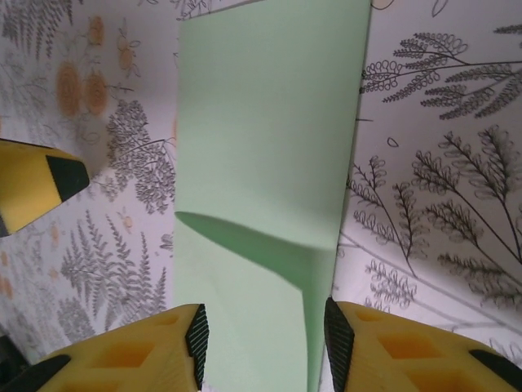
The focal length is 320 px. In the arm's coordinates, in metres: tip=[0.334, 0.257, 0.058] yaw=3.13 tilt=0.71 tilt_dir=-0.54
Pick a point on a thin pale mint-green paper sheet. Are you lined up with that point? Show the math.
Thin pale mint-green paper sheet: at (271, 69)
Going straight down, the gripper lands at: (331, 274)
Offset right in the image ≈ -0.026 m
Offset up in the image ≈ 0.084 m
Image right, in the arm's axes = (cos(yaw), sin(yaw)) = (cos(3.13), sin(3.13)) = (-1.000, 0.012)
Image up, in the arm's axes = (-sin(yaw), cos(yaw)) = (-0.012, -1.000)
Move = offset right × image right + offset up × image up = -0.026 × (-1.000, 0.012) + 0.084 × (-0.012, -1.000) = (0.025, -0.084) m
Goal = tip + move = (0.334, 0.257) + (0.025, -0.084) = (0.359, 0.173) m
Distance to move = √(0.025² + (-0.084)²) = 0.088 m
Lined up (within 0.02 m)? 0.088 ≥ 0.02, so no
